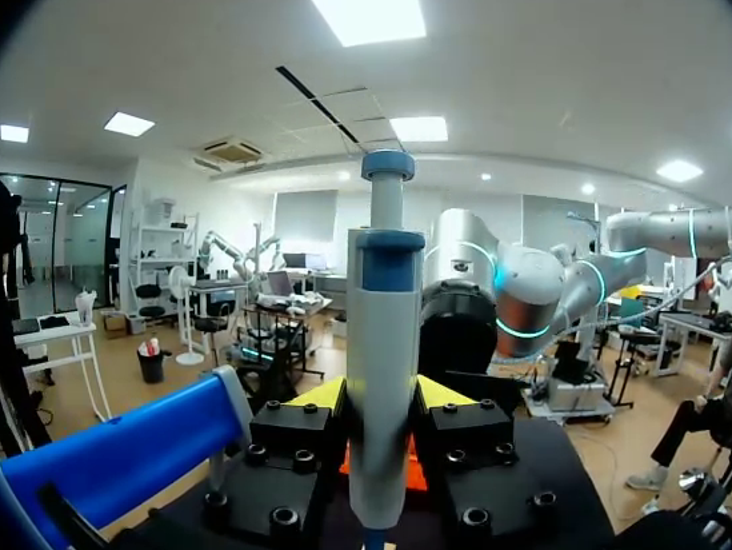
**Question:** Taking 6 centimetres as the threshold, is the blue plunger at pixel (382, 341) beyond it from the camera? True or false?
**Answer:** true

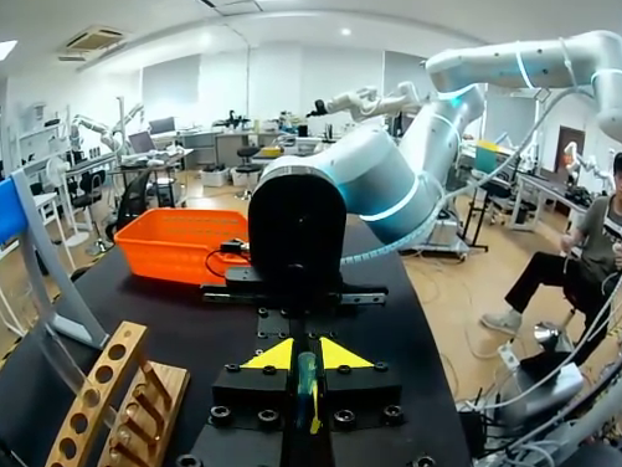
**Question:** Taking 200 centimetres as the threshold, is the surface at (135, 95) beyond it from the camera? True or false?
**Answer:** true

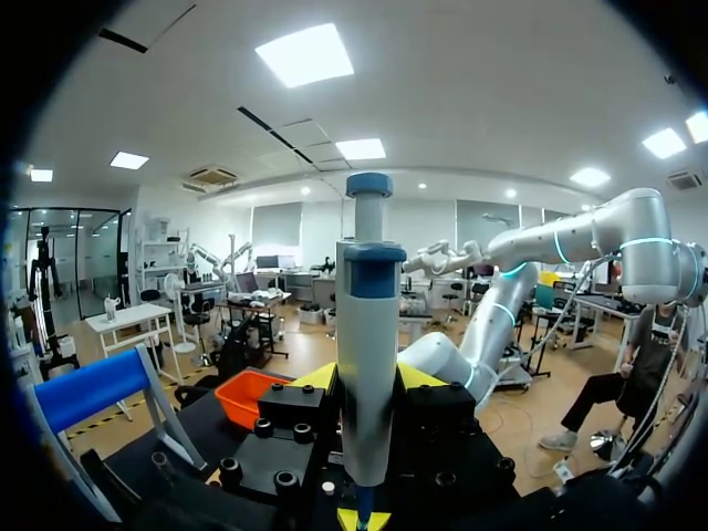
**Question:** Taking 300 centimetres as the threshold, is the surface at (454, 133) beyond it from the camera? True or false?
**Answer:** false

